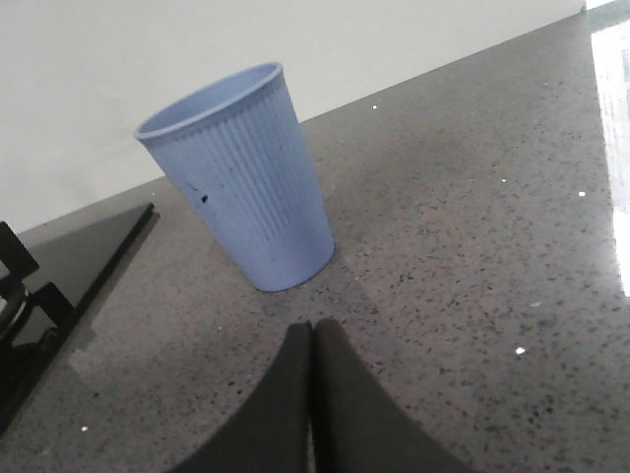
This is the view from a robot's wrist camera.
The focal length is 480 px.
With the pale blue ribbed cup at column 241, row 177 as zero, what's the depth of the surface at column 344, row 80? By about 297 mm.
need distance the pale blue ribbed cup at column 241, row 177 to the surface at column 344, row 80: Around 333 mm.
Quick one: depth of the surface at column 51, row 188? It's about 597 mm away.
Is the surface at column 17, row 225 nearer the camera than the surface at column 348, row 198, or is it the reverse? The surface at column 348, row 198 is in front.
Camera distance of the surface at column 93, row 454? The depth is 222 mm.
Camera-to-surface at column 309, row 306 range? Looks like 251 mm.
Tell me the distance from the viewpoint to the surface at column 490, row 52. I'd say 485 mm.
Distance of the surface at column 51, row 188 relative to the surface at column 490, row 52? Best guess: 528 mm.
